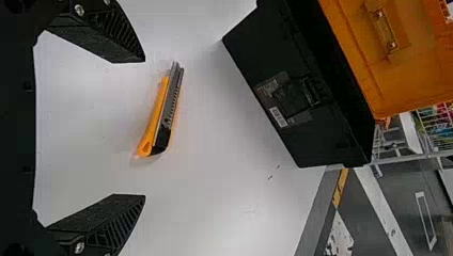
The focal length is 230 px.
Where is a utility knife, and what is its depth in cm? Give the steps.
Pixel: (161, 109)
Opposite edges: (153, 107), (174, 115)
Size in pixels = sqrt((174 - 153)^2 + (115 - 107)^2) = 22 px
Actual size ≈ 2.9 cm
Distance = focal length * actual size / size in pixels = 230 * 2.9 / 22 = 30.3 cm
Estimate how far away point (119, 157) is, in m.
0.267
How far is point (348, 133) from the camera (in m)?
0.414
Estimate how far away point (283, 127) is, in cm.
48.7
